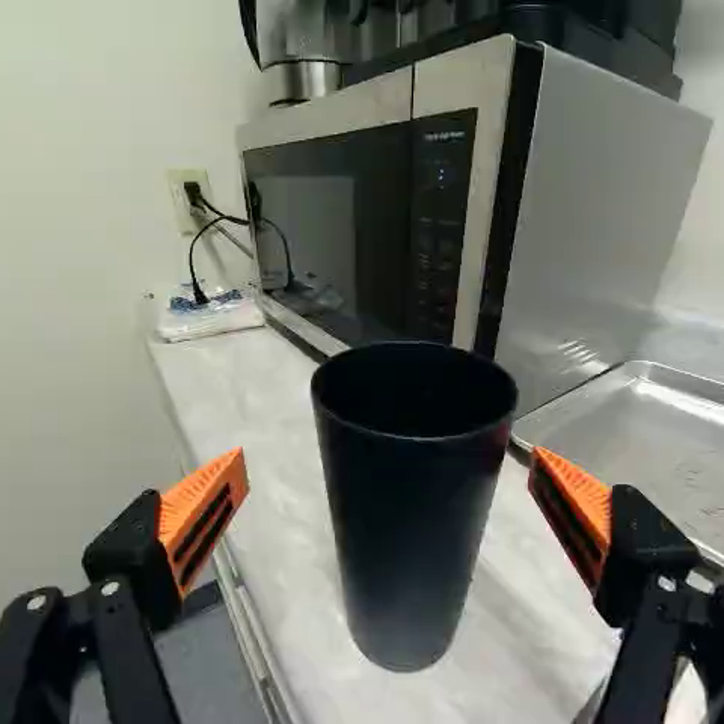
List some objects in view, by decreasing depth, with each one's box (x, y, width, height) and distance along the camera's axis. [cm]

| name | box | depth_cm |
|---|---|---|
| wall power outlet | [166, 169, 45, 68] | 69.4 |
| white plastic packet | [151, 287, 113, 55] | 62.9 |
| stainless steel coffee maker | [238, 0, 444, 106] | 45.7 |
| silver microwave oven | [237, 35, 473, 378] | 23.9 |
| black cup | [311, 342, 206, 329] | 12.9 |

